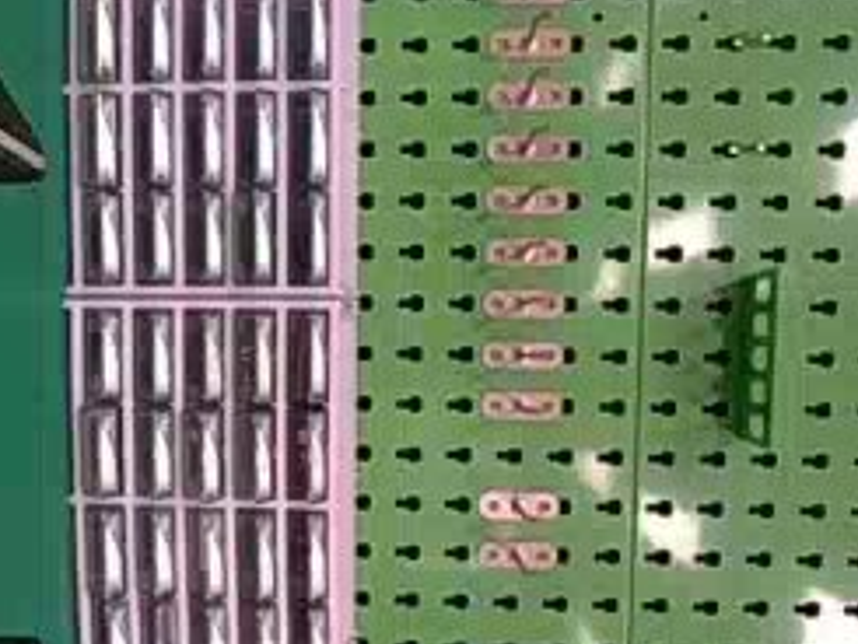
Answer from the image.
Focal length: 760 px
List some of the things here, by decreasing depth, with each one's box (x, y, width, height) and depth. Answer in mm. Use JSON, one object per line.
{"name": "shiny metal part", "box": [147, 410, 28, 87], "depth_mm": 612}
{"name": "shiny metal part", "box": [84, 312, 42, 87], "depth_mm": 611}
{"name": "shiny metal part", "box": [137, 312, 38, 90], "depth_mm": 610}
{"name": "shiny metal part", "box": [84, 406, 39, 91], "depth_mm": 610}
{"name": "shiny metal part", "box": [301, 413, 28, 87], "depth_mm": 605}
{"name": "shiny metal part", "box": [252, 410, 25, 90], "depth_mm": 605}
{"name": "shiny metal part", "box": [81, 189, 45, 98], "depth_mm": 602}
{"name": "shiny metal part", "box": [144, 94, 31, 95], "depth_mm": 595}
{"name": "shiny metal part", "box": [200, 91, 28, 98], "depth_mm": 593}
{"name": "shiny metal part", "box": [305, 91, 24, 98], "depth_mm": 587}

